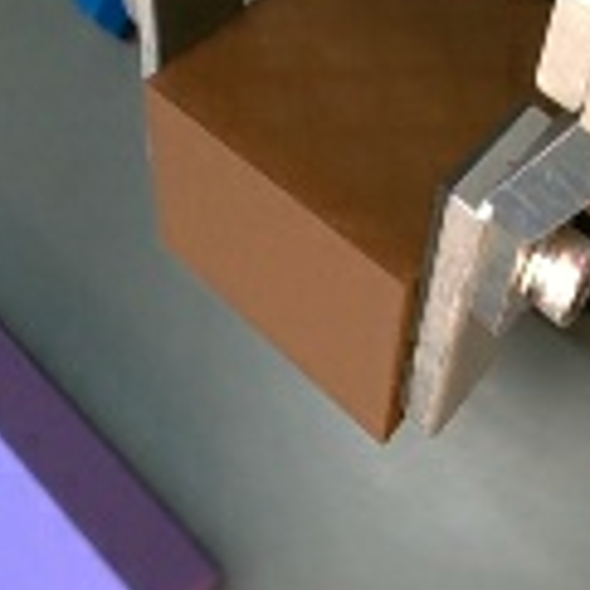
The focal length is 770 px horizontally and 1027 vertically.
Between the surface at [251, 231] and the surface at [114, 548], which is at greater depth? The surface at [114, 548].
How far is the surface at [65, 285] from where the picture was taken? 31.4 cm.
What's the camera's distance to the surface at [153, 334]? 29.5 cm.
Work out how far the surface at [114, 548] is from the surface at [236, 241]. 12.3 cm.
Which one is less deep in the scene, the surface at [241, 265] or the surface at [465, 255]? The surface at [465, 255].
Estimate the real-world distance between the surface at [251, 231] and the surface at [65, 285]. 18.6 cm.
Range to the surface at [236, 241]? 15.4 cm.
